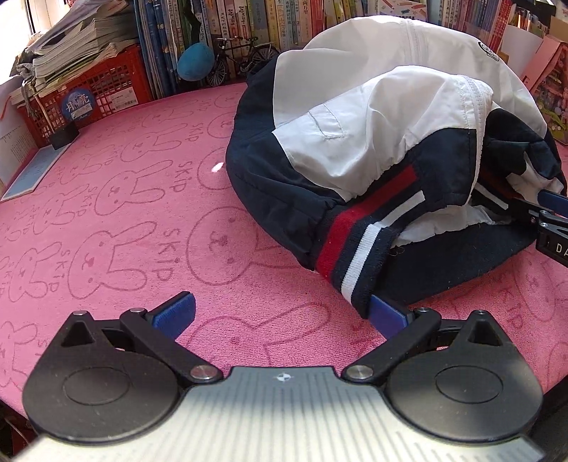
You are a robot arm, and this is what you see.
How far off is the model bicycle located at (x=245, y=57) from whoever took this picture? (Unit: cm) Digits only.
44.9
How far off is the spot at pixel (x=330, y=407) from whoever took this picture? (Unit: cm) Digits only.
4.8
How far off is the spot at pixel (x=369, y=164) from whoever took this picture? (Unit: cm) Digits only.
17.3
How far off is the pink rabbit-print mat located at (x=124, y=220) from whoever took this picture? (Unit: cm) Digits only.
23.6
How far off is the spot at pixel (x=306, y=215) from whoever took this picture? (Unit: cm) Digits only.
16.6
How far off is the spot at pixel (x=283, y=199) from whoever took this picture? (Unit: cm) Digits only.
17.5
